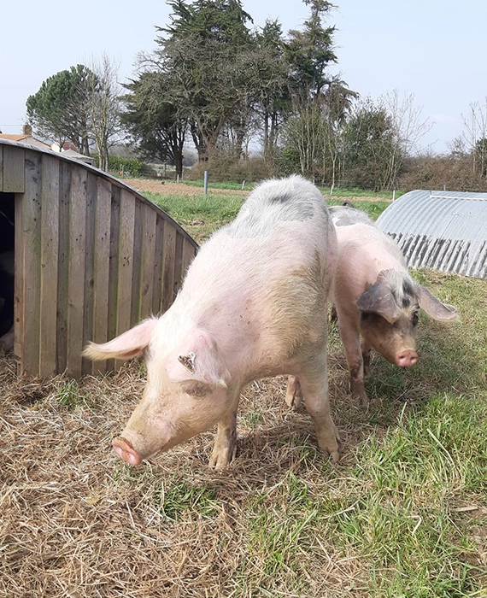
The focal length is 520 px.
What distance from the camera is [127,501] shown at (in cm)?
277

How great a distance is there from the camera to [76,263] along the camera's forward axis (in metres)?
3.93

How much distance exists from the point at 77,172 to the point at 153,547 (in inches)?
103

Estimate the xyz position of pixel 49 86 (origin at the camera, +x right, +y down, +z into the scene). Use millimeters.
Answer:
(-19512, -21313, 52656)

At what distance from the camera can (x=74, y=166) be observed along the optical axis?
12.5 ft

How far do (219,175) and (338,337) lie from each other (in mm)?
28339

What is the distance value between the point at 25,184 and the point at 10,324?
1.68 m

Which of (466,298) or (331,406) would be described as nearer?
(331,406)

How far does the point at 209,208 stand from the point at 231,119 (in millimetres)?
26943

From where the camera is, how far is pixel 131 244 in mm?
4250

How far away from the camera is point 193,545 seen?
2.51 m

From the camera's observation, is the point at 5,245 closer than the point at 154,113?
Yes

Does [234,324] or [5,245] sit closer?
[234,324]

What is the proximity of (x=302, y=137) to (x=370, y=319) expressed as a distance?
2968 cm

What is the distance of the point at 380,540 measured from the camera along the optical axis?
248cm

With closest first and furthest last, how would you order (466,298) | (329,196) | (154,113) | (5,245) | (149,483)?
(149,483), (5,245), (466,298), (329,196), (154,113)

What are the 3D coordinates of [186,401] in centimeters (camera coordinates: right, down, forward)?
(-24, 44, 225)

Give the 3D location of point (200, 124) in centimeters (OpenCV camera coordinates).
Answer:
(-301, -1219, 3659)

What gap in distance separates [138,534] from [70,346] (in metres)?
1.83

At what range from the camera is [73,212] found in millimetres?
3855

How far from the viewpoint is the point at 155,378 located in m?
2.26

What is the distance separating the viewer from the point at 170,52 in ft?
118

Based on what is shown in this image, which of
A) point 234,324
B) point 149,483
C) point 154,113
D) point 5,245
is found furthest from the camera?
point 154,113
